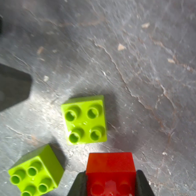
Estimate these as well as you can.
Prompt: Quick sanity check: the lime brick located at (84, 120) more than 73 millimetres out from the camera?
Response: Yes.

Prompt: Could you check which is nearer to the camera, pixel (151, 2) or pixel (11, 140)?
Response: Pixel (151, 2).

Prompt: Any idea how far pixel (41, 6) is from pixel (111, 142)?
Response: Around 120 millimetres.

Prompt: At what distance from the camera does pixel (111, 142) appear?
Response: Around 133 millimetres.

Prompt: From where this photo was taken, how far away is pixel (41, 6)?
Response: Around 118 millimetres.

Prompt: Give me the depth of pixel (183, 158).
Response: Around 129 millimetres.

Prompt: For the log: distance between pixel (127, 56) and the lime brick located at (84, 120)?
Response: Around 59 millimetres.

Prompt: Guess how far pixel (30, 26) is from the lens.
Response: Around 122 millimetres.

